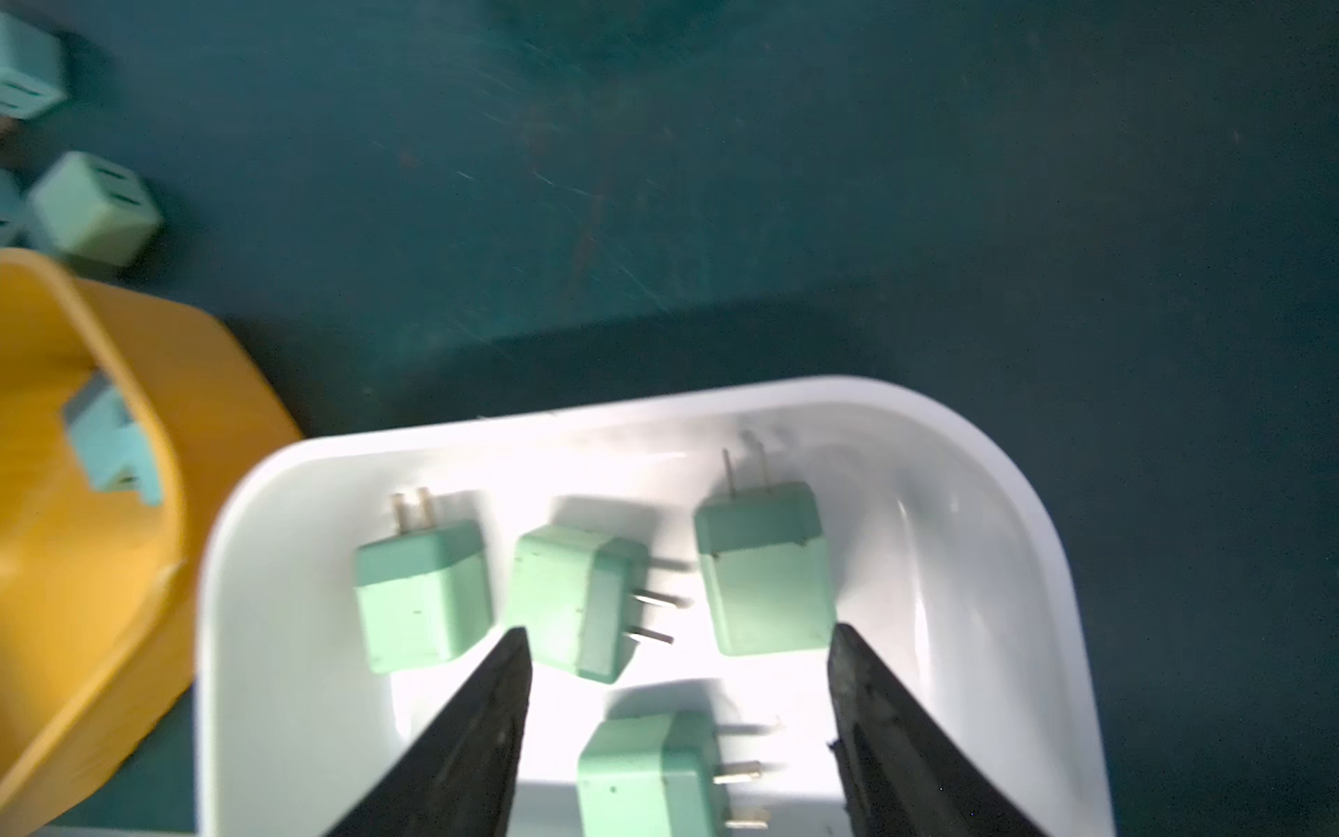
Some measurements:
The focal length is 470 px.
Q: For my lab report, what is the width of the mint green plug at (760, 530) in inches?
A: About 1.6 inches.
